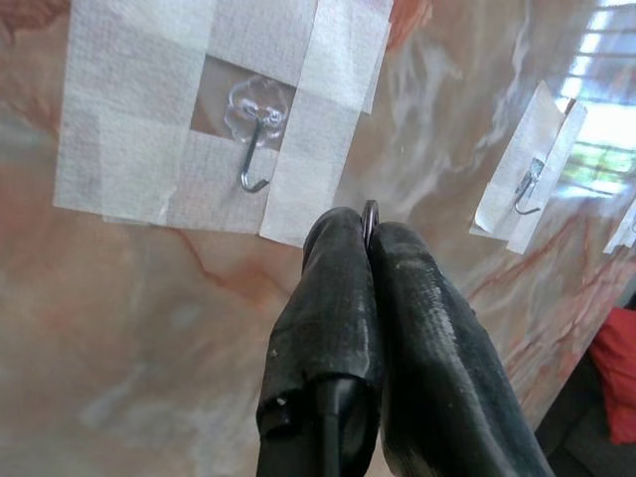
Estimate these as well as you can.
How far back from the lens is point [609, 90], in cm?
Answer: around 27.5 cm
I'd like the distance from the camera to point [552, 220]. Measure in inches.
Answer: around 12.4 in
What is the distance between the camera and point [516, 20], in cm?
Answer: around 19.0 cm
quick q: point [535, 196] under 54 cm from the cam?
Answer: yes
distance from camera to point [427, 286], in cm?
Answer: around 6.6 cm
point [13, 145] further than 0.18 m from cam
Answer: no
